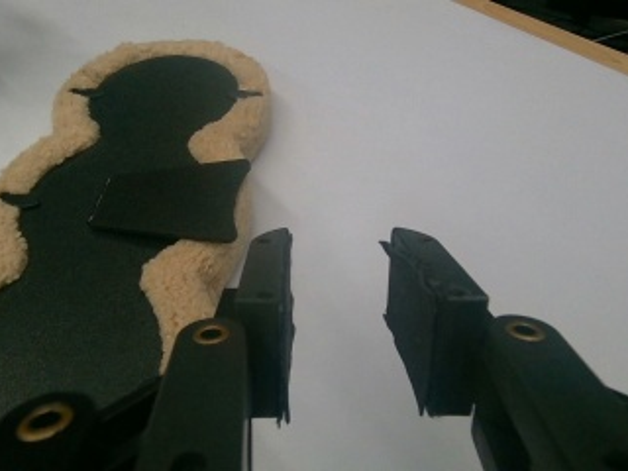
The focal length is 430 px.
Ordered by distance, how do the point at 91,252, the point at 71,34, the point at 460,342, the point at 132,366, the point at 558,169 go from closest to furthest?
the point at 460,342, the point at 132,366, the point at 91,252, the point at 558,169, the point at 71,34

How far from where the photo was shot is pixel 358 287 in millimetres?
213

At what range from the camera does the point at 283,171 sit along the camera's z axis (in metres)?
0.258

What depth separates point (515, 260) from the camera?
22.9 cm

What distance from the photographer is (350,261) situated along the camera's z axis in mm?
222

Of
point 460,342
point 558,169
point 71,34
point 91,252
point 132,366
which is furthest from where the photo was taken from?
point 71,34

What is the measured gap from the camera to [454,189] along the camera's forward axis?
25.7cm

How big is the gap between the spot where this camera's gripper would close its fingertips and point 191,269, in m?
0.085

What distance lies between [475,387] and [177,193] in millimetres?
163

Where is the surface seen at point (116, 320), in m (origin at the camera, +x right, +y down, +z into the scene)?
(-0.077, 0.033, 0.164)

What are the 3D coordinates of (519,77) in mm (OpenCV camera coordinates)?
(159, -123, 333)

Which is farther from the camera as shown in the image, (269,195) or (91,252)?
(269,195)

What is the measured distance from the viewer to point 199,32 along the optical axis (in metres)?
0.349

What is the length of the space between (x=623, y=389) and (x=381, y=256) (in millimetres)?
121

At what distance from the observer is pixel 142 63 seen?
273 mm

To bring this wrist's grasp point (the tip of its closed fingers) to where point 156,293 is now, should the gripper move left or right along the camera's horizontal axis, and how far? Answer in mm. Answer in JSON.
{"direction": "left", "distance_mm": 69}

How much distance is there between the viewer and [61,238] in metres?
0.187

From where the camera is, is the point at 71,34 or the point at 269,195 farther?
the point at 71,34

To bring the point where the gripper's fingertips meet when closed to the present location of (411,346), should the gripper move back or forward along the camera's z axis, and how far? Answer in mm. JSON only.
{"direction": "back", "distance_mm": 27}

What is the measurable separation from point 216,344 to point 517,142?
0.277 m

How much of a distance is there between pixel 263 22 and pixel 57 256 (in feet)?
0.893

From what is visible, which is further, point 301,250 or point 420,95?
point 420,95

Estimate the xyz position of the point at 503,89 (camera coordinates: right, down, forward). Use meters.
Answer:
(0.142, -0.110, 0.323)

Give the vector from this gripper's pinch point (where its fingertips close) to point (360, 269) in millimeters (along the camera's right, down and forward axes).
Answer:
(17, 11, 107)

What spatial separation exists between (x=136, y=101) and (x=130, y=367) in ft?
0.553

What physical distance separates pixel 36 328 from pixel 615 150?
34.5cm

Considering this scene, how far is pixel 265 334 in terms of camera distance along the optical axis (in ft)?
0.246
